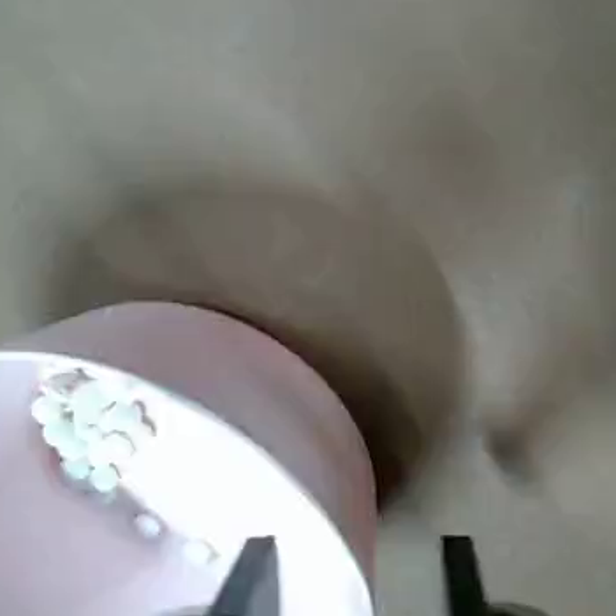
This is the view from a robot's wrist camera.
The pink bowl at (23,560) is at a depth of 7.1 inches.
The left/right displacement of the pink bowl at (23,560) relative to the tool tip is 3.6 inches left.
